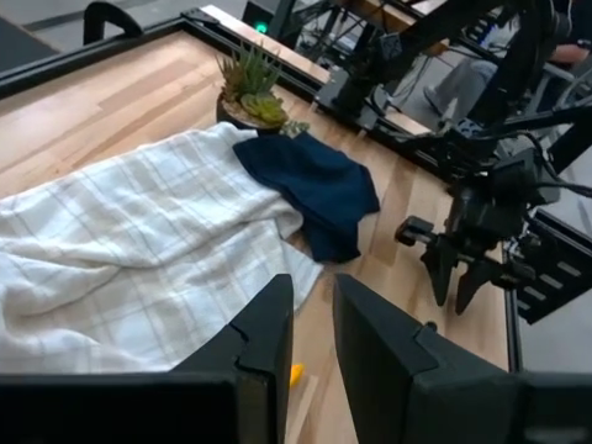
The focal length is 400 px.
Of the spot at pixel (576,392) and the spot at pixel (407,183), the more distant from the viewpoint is the spot at pixel (407,183).
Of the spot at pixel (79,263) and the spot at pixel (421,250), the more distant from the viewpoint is the spot at pixel (421,250).
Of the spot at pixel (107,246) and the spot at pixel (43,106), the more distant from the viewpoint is the spot at pixel (43,106).
